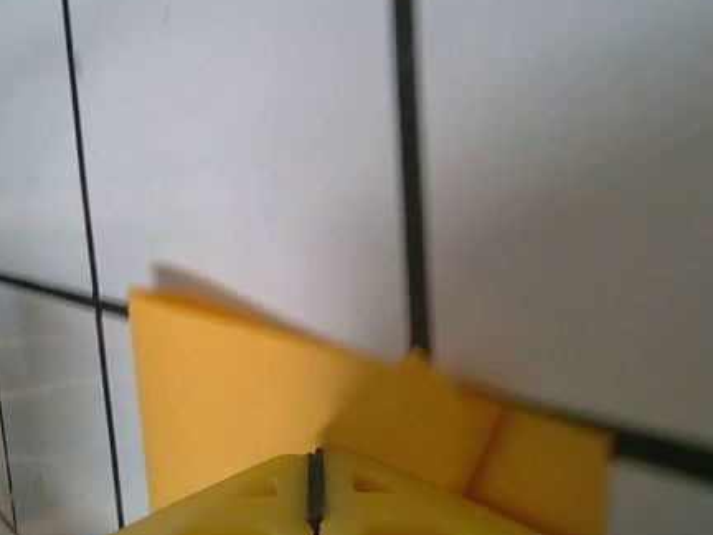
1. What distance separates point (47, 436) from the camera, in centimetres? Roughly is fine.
20 cm
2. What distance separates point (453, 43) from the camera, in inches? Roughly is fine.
3 in
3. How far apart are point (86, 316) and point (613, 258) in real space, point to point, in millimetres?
133 mm
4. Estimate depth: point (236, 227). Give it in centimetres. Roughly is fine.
11 cm
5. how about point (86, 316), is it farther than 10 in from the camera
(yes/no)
No
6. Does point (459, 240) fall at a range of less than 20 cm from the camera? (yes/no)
Yes
